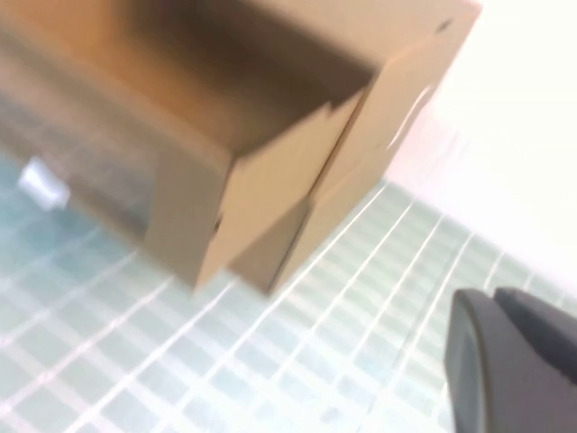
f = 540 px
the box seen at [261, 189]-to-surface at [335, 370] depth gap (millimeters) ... 186
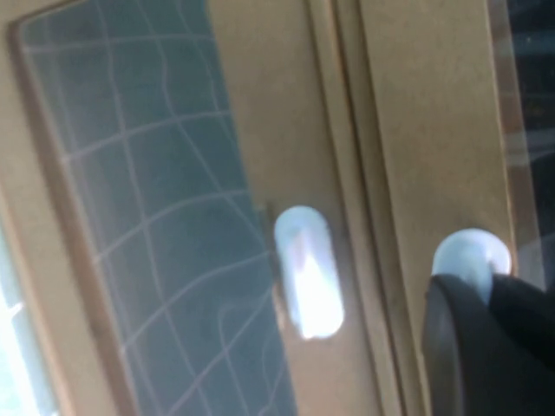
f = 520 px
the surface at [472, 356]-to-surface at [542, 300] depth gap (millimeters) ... 23
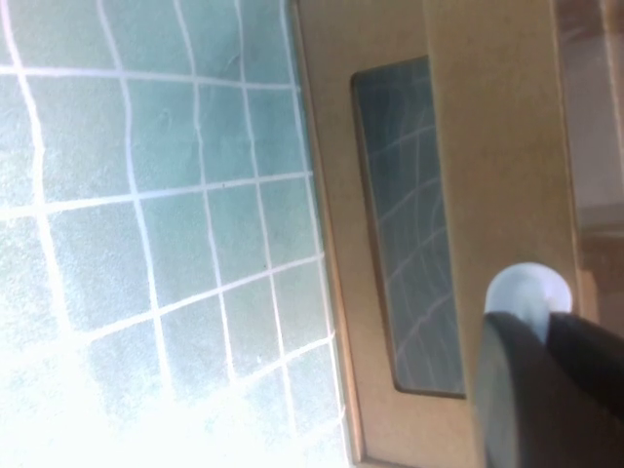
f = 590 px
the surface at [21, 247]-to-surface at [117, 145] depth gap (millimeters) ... 34
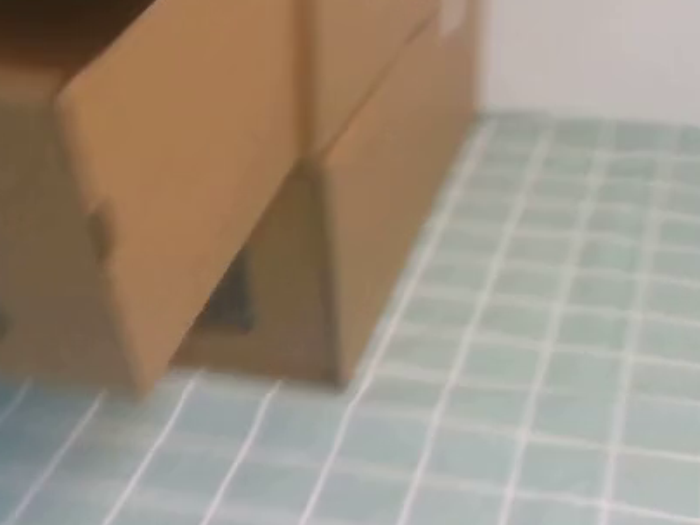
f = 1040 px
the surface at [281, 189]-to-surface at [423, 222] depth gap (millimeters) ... 210
